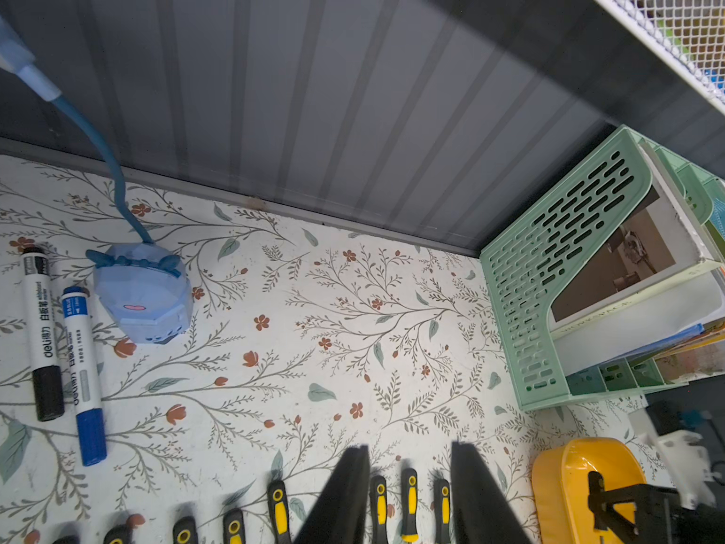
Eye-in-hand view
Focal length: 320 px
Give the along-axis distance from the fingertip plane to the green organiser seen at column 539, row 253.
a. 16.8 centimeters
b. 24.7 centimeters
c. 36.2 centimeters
c.
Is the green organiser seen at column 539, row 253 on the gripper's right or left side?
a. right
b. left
a.
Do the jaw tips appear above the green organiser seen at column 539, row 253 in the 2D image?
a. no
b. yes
a.
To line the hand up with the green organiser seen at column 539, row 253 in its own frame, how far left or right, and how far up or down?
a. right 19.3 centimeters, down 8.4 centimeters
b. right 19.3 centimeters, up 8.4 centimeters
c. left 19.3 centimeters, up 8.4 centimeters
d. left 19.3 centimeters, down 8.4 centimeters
a.
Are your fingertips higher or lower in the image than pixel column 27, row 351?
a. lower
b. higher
a.
